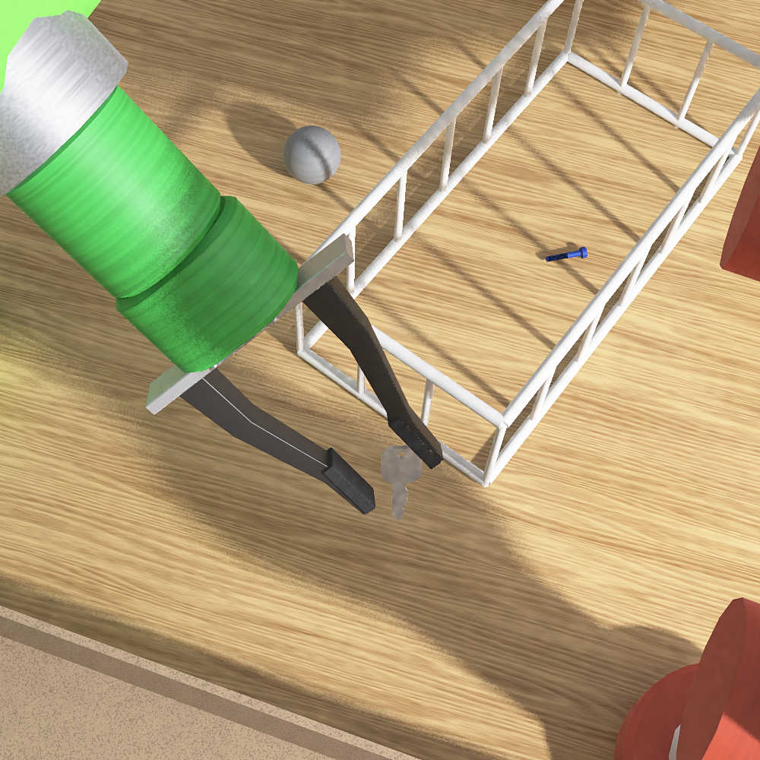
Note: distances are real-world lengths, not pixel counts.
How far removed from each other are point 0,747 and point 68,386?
224mm

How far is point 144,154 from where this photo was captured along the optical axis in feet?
1.547

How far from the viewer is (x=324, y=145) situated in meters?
0.810

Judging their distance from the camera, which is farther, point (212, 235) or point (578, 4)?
point (578, 4)

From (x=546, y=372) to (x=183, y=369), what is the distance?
235mm

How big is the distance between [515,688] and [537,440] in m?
0.156

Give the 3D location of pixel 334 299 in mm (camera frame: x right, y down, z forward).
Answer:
(-19, -35, 518)

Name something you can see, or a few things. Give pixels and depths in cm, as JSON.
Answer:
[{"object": "bolt", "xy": [568, 254], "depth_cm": 81.5}, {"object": "key", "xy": [400, 474], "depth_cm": 57.7}]

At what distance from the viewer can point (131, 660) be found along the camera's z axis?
0.621 metres

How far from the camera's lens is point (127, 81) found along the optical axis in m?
0.875

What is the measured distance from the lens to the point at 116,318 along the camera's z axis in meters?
0.791

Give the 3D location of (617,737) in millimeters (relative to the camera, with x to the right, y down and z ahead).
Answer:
(134, 202, 680)

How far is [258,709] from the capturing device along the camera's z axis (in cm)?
61.2

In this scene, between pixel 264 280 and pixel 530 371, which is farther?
pixel 530 371

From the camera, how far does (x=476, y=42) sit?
899 millimetres

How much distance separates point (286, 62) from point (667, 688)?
514mm

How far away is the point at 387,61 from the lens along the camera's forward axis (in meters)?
0.890

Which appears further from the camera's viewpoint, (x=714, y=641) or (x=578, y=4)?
(x=578, y=4)
